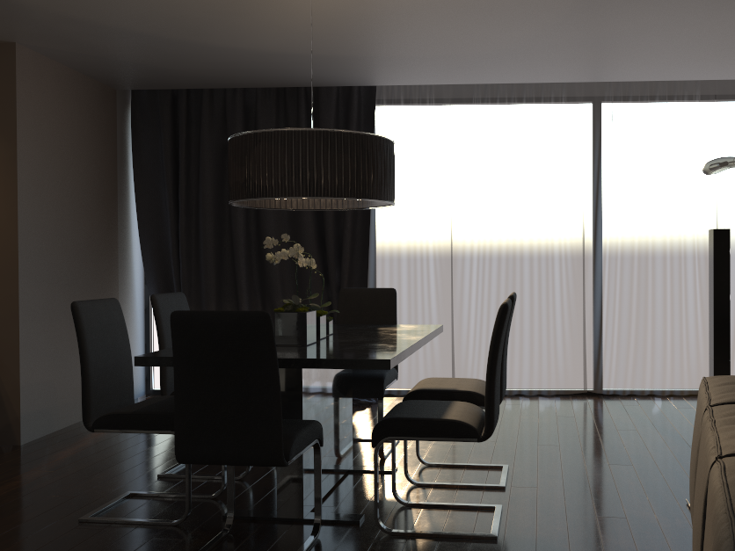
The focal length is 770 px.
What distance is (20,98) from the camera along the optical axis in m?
5.04

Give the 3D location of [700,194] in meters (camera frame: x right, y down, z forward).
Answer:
(2.73, -0.67, 6.14)

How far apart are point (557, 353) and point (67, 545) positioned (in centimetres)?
420

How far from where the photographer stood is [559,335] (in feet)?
20.7

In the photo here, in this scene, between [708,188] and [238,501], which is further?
[708,188]

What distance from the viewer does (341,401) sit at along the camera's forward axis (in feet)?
13.3

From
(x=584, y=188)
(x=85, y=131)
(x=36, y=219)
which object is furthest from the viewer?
(x=584, y=188)

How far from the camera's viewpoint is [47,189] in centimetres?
534

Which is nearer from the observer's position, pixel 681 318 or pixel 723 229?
pixel 723 229

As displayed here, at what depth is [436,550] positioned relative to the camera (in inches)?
119

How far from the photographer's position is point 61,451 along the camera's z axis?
15.9 feet

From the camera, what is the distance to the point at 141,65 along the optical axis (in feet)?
18.1

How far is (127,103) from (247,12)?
8.39 ft

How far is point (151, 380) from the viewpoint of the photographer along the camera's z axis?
6.86 meters

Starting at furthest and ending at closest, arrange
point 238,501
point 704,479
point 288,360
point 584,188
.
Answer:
point 584,188 → point 238,501 → point 288,360 → point 704,479

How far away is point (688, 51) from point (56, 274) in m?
4.48

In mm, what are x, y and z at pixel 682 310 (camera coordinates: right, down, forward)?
(2597, 291, 6181)

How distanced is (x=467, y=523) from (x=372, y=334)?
1.08 meters

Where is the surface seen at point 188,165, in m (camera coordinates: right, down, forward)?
(-1.46, -0.90, 6.51)

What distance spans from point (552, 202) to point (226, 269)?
108 inches

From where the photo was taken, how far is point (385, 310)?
4.86 m

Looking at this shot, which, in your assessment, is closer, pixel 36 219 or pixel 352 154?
pixel 352 154

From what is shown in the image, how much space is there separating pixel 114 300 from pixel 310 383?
1071 mm
